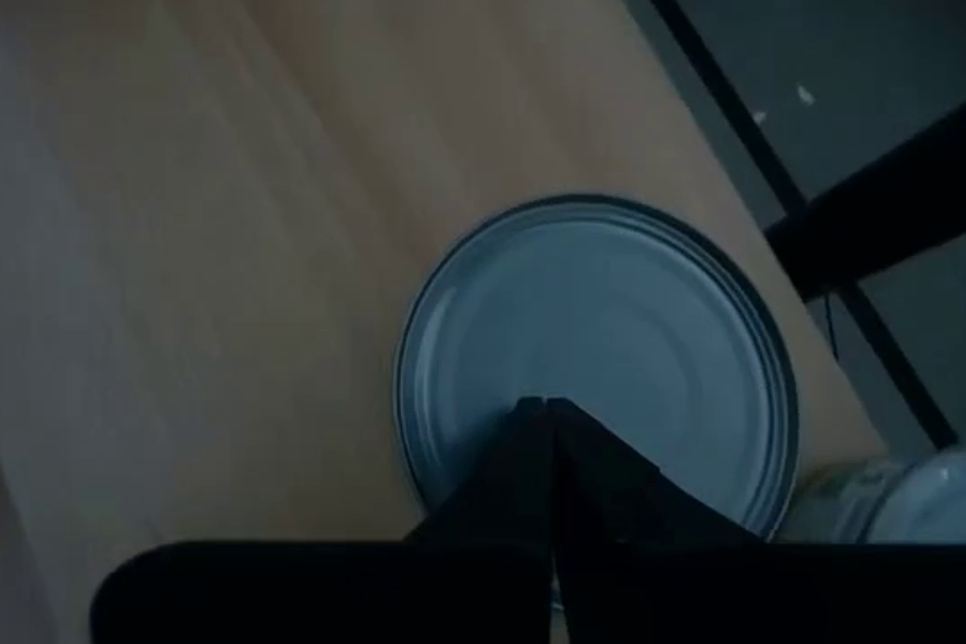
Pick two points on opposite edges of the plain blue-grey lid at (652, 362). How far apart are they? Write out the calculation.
Physical size ≈ 9.4 cm
Edge pixels: (404, 343), (791, 374)
Size in the image = √((791 − 404)² + (374 − 343)²) = 388 px
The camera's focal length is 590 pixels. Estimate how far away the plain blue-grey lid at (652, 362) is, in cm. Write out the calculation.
Distance = focal length × physical size ÷ size in the image = 590 × 9.4 ÷ 388 = 14.3 cm
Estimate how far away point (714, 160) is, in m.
0.176
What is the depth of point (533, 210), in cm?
13.9
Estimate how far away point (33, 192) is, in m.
0.133
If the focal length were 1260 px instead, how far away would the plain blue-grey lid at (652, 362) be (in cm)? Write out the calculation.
Distance = focal length × physical size ÷ size in the image = 1260 × 9.4 ÷ 388 = 30.5 cm
